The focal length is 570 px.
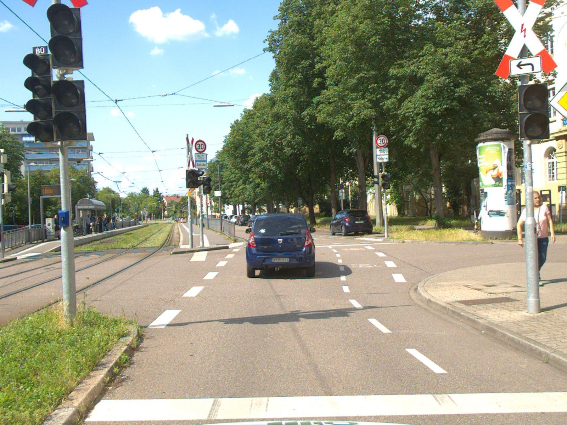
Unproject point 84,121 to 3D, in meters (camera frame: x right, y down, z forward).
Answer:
(-2.52, -1.10, 7.22)

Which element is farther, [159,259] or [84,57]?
[159,259]

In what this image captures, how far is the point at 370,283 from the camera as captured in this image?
1277 cm

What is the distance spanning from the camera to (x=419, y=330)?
761cm

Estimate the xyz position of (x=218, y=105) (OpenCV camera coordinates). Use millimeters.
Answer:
(-4108, -6422, 36052)

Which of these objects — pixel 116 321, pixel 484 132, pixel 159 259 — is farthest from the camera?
pixel 484 132

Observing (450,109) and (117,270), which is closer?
(117,270)

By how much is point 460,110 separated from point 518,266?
1266 cm

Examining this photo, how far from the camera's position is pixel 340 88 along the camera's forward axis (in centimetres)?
3047

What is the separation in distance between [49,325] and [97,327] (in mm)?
745

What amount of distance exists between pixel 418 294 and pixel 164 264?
9.34 metres

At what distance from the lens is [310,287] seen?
1223 cm

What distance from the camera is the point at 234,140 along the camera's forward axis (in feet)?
173

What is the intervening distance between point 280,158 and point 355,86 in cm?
1787

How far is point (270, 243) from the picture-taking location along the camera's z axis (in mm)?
13496

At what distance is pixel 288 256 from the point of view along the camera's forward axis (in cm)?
1347

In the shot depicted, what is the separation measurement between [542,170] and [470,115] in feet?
55.5

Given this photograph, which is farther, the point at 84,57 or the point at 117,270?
the point at 117,270

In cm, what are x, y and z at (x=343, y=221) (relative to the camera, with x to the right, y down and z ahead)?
(341, 47, 3231)

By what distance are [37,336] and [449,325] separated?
17.5 feet

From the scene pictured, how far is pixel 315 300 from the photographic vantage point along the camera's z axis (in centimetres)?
1032

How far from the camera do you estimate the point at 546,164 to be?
39.8 meters

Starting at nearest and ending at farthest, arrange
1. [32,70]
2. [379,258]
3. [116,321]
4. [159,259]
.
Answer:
[32,70], [116,321], [379,258], [159,259]
